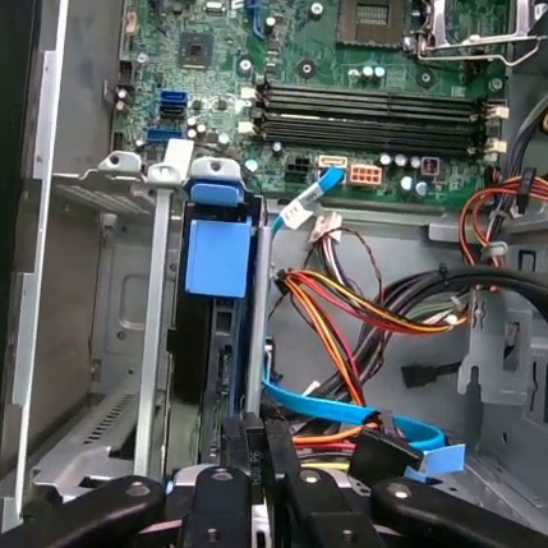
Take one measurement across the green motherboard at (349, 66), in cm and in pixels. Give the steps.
Actual size ≈ 24.2 cm
Edges: (122, 57), (503, 73)
Apparent size = √((503 - 122)² + (73 - 57)²) = 381 px
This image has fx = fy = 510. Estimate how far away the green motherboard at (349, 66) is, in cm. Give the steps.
Distance = focal length · actual size / apparent size = 510 · 24.2 / 381 = 32.4 cm
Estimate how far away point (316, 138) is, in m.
0.315
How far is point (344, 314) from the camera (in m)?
0.323
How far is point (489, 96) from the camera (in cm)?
31.4
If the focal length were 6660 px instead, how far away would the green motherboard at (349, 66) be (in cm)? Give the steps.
Distance = focal length · actual size / apparent size = 6660 · 24.2 / 381 = 423.0 cm
